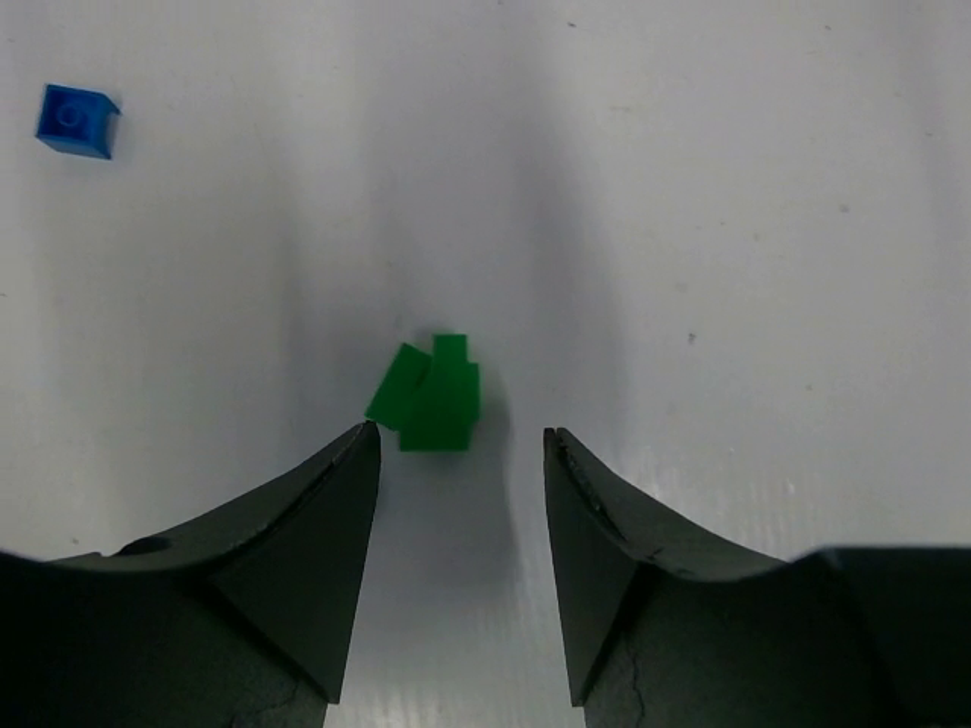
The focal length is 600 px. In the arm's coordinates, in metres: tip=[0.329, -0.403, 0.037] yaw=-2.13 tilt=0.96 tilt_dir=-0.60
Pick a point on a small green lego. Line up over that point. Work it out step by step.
Small green lego: pixel (428, 398)
Going straight down, the gripper lands at: (459, 436)
Gap right in the image ~ -0.009 m
Gap up in the image ~ 0.010 m
Image right, in the arm's axes = (cos(yaw), sin(yaw)) = (cos(-2.13), sin(-2.13)) = (-0.531, -0.848)
Image up, in the arm's axes = (-sin(yaw), cos(yaw)) = (0.848, -0.531)
Move = gap right * image right + gap up * image up = -0.009 * (-0.531, -0.848) + 0.010 * (0.848, -0.531) = (0.013, 0.002) m
New position = tip + move = (0.329, -0.403) + (0.013, 0.002) = (0.342, -0.401) m
Distance to move = sqrt(0.013**2 + 0.002**2) = 0.013 m
Lined up before the move (within 0.02 m)? 0.013 < 0.02, so yes
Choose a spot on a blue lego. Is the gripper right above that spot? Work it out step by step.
Blue lego: pixel (76, 123)
Going straight down, the gripper lands at: (459, 436)
Gap right in the image ~ -0.108 m
Gap up in the image ~ 0.086 m
Image right, in the arm's axes = (cos(yaw), sin(yaw)) = (cos(-2.13), sin(-2.13)) = (-0.531, -0.848)
Image up, in the arm's axes = (-sin(yaw), cos(yaw)) = (0.848, -0.531)
Move = gap right * image right + gap up * image up = -0.108 * (-0.531, -0.848) + 0.086 * (0.848, -0.531) = (0.130, 0.046) m
New position = tip + move = (0.329, -0.403) + (0.130, 0.046) = (0.459, -0.357) m
Distance to move = sqrt(0.130**2 + 0.046**2) = 0.138 m
Lined up (within 0.02 m)? 0.138 >= 0.02, so no
